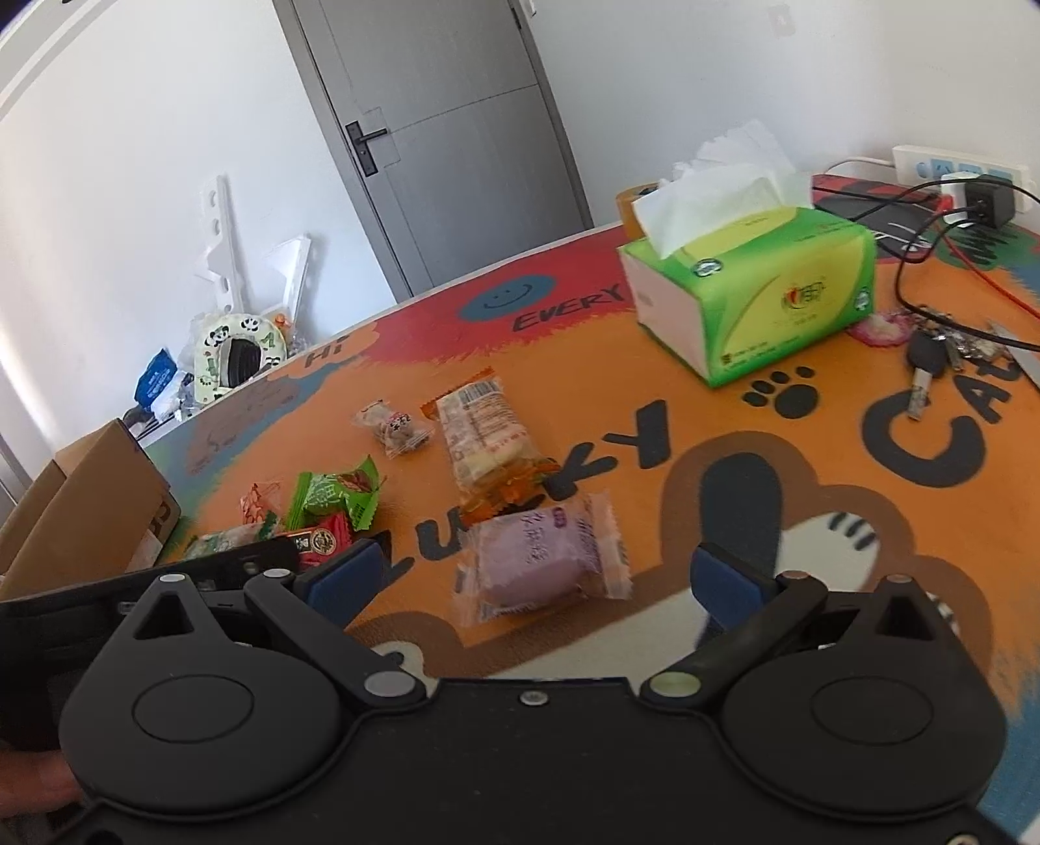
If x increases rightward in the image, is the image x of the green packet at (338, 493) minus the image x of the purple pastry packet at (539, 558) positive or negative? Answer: negative
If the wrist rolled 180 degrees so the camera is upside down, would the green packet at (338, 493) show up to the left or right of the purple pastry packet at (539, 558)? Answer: right
